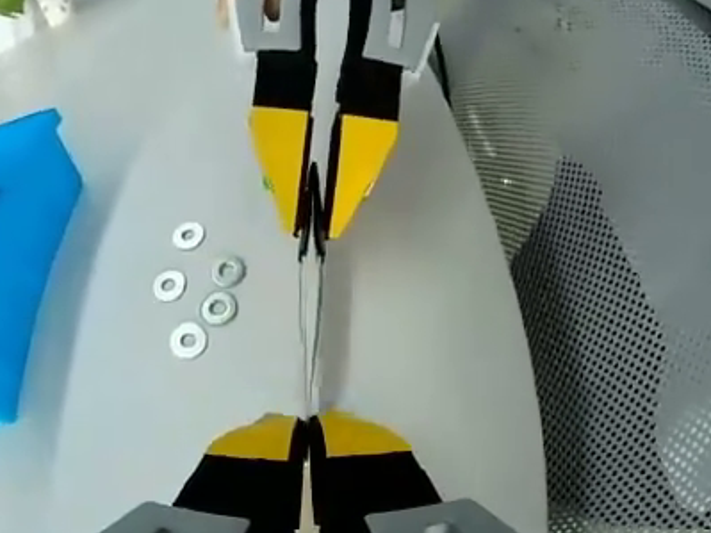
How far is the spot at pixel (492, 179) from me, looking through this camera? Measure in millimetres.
228

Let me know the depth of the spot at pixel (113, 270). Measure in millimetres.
157

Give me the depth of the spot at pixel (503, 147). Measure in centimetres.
22.9

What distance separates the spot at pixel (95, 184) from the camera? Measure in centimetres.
18.6

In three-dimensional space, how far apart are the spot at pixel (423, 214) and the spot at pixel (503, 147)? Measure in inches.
3.6

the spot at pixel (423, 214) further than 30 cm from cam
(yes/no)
No.

